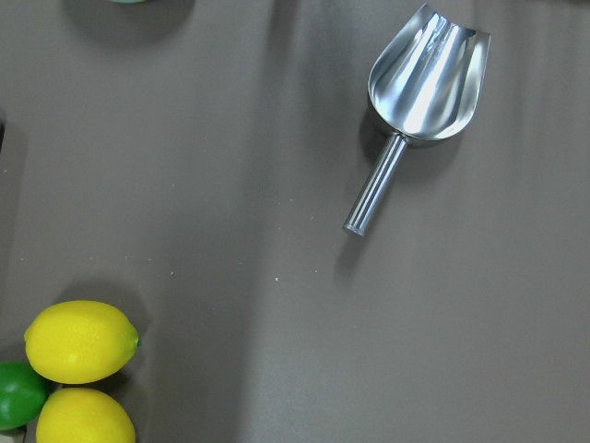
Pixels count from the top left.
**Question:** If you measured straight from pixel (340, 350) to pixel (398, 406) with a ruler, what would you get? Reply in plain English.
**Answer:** It comes to 72 mm.

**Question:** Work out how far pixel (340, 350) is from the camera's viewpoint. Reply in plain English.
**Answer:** Around 392 mm.

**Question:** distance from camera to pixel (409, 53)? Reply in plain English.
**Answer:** Around 397 mm.

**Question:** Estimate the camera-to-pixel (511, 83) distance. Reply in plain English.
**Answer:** Somewhere near 415 mm.

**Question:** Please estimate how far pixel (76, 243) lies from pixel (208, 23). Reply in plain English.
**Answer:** My estimate is 249 mm.

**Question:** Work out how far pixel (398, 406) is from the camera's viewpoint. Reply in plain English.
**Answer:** It's 387 mm away.

